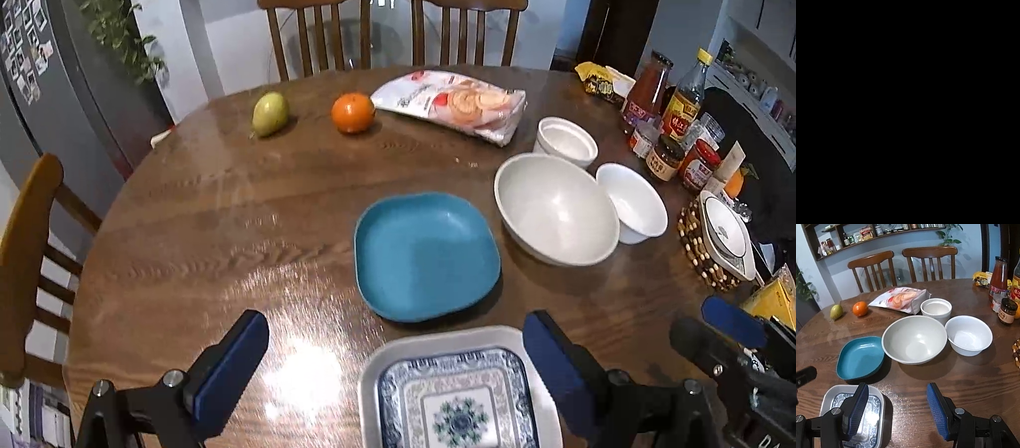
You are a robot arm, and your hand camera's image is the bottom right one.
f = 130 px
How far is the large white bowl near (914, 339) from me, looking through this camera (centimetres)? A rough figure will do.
About 34 cm from the camera.

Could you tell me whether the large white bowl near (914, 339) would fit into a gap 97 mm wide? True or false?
False

